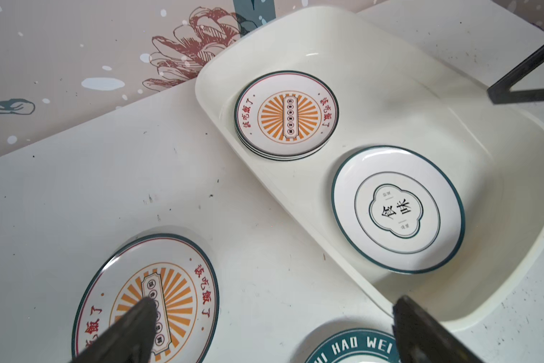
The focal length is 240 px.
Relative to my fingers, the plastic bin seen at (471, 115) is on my right.
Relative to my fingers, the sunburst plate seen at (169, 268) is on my left.
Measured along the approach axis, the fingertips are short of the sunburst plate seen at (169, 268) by 7 inches.
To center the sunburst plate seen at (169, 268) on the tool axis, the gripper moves 6 inches left and 7 inches down.
